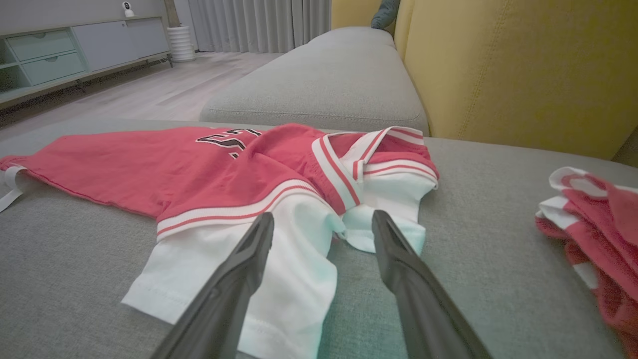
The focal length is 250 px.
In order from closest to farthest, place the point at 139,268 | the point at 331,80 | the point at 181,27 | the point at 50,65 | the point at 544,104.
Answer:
1. the point at 139,268
2. the point at 544,104
3. the point at 331,80
4. the point at 50,65
5. the point at 181,27

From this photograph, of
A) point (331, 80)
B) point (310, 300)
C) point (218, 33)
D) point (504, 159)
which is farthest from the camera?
point (218, 33)

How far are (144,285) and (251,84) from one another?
0.604m

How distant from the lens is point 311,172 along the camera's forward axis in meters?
0.200

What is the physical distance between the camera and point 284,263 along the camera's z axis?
0.147m

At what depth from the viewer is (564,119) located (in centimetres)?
38.0

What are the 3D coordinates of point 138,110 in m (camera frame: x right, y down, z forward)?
(-1.197, -0.590, 1.596)

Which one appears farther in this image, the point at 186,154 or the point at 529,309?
the point at 186,154

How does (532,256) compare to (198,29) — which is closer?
(532,256)

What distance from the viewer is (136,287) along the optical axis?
0.151 metres

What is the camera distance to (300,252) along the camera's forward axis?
0.500 ft

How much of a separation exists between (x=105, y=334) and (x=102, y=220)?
0.106m

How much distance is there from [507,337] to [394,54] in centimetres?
119.5

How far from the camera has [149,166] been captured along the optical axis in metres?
0.241

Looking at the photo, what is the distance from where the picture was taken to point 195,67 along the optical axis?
2.665 m

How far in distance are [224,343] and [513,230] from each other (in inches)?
8.61

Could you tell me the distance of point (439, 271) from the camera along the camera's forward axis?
0.161 metres

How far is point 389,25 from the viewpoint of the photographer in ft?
6.516

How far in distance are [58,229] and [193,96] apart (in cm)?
194.8

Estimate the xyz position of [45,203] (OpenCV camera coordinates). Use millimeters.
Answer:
(-259, 4, 220)

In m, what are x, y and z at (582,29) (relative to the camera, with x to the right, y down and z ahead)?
(0.365, -0.236, 0.314)

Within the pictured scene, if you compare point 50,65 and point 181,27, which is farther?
point 181,27

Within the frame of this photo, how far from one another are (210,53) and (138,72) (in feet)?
3.836
